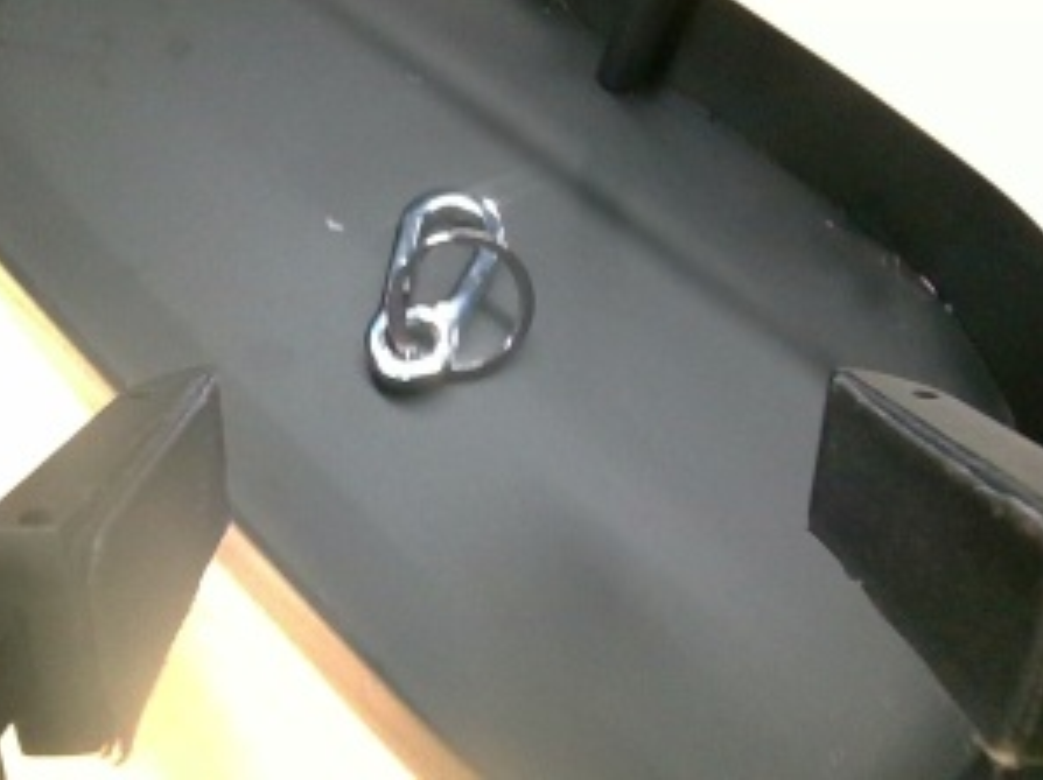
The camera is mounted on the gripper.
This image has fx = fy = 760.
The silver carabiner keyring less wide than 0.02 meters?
no
